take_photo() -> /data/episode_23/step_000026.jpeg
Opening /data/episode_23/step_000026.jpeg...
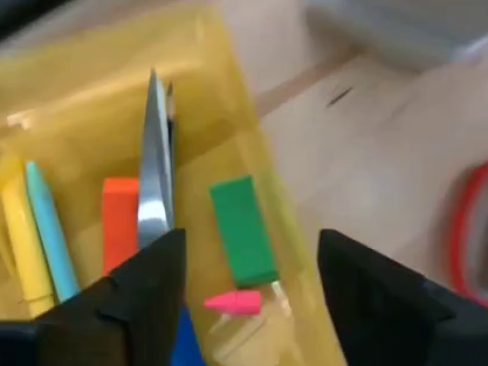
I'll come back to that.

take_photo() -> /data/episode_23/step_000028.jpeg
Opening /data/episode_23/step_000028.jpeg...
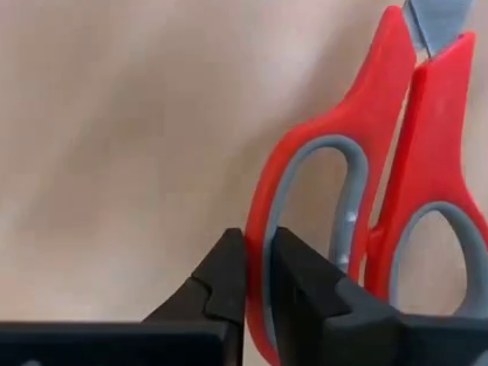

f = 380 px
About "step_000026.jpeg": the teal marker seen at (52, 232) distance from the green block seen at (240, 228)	8.0 cm
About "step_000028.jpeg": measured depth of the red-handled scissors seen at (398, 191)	11.6 cm
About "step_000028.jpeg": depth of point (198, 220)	12.4 cm
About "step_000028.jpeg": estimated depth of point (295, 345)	7.1 cm
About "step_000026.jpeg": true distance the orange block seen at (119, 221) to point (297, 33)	12.2 cm
